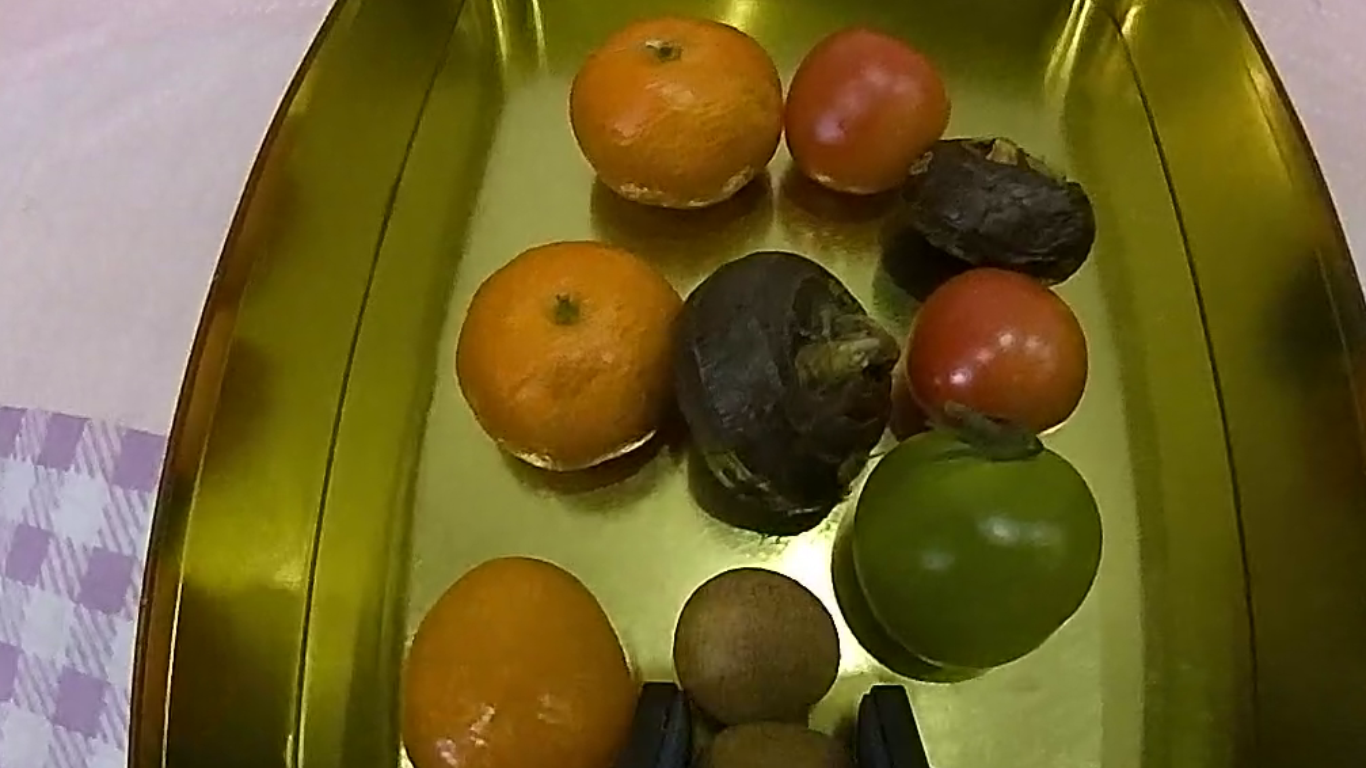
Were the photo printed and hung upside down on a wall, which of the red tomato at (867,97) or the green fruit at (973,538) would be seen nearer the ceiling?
the green fruit
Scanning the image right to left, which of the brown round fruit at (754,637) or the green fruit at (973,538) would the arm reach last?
the brown round fruit
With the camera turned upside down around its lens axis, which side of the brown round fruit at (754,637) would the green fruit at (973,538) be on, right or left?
left
